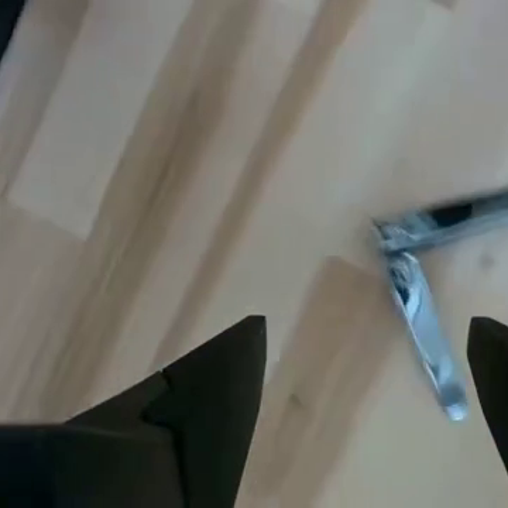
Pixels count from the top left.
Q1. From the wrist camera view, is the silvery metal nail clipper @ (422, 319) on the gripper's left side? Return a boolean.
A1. False

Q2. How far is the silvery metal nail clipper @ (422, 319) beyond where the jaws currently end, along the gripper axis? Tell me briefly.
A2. 0.064 m forward.

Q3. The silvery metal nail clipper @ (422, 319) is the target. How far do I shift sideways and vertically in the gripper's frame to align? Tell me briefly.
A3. Shift 0.028 m right and 0.031 m down.

